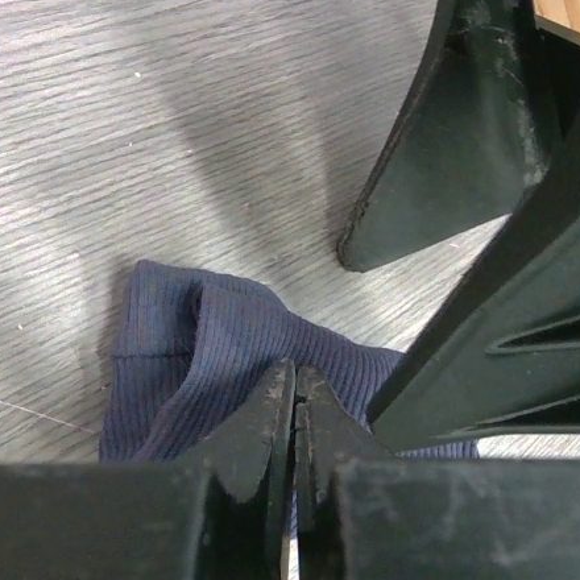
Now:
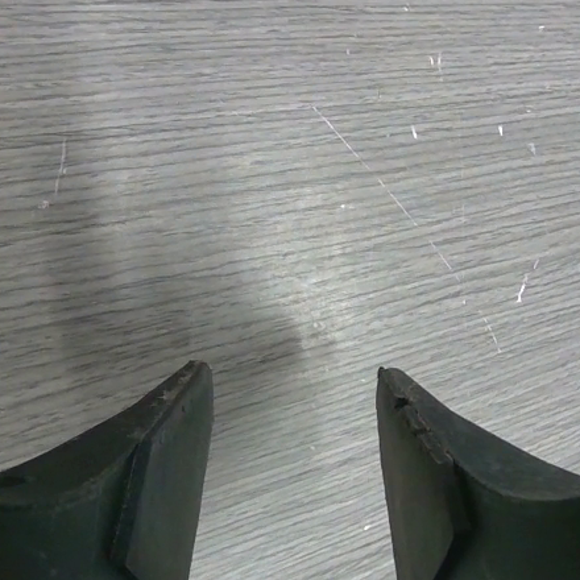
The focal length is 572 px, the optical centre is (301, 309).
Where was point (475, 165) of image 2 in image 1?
hidden
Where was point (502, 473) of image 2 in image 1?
on the gripper
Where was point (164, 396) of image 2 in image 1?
on the gripper
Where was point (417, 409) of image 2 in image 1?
on the gripper
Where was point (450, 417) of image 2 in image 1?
on the gripper
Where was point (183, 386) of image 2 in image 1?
on the gripper
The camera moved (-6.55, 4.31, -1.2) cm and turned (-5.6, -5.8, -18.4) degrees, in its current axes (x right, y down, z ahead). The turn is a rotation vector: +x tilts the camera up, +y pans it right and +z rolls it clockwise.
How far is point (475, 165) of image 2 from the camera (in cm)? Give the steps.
Same point in image 1: hidden, so can't triangulate
Depth ≈ 18.7 cm
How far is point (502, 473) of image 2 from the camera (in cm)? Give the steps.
Same point in image 1: it moves with the camera, so can't triangulate
Depth ≈ 7.6 cm
